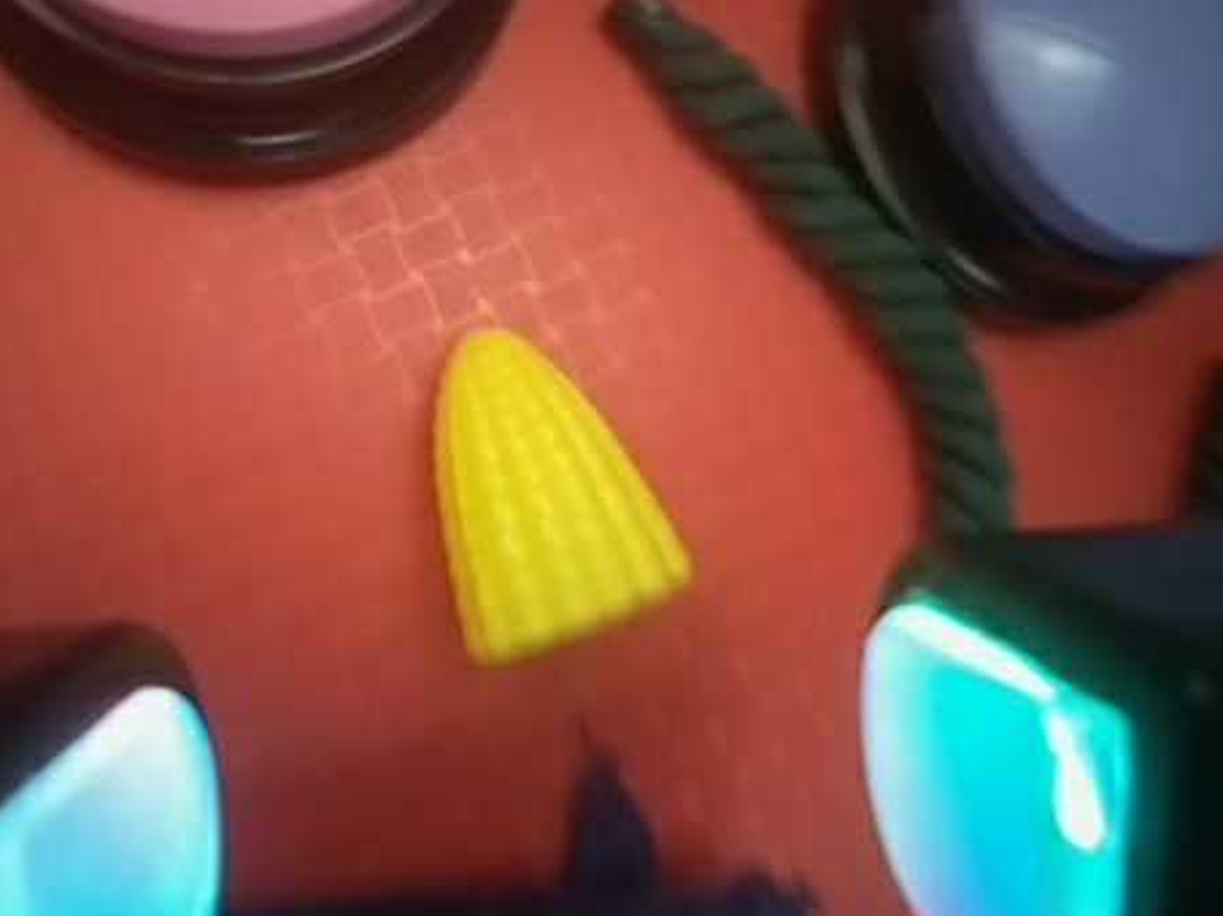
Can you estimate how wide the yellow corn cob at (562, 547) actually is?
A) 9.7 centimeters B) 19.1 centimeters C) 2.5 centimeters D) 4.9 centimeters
C
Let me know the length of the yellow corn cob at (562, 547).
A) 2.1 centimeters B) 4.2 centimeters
B
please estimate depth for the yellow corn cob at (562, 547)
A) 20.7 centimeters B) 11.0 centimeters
B
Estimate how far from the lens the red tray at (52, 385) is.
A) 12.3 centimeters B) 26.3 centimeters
A
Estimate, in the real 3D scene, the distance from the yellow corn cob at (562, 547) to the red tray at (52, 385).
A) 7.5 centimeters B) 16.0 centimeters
A
